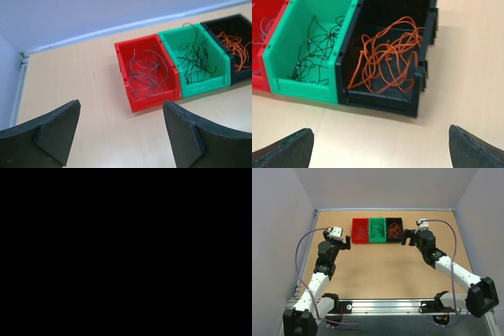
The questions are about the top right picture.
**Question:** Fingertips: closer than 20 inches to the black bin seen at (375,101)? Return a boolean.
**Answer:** True

